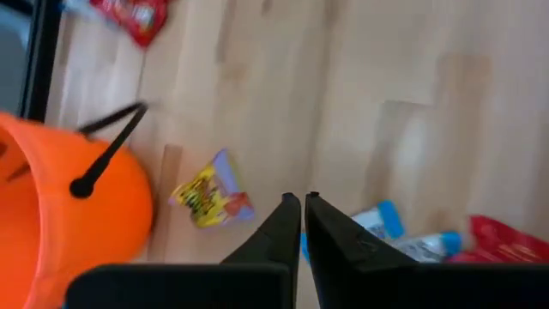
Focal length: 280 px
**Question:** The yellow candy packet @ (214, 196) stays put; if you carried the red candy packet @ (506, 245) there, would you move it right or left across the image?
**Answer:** left

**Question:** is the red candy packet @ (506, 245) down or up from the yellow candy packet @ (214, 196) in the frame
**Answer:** down

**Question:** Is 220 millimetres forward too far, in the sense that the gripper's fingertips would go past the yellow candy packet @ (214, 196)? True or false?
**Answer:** True.

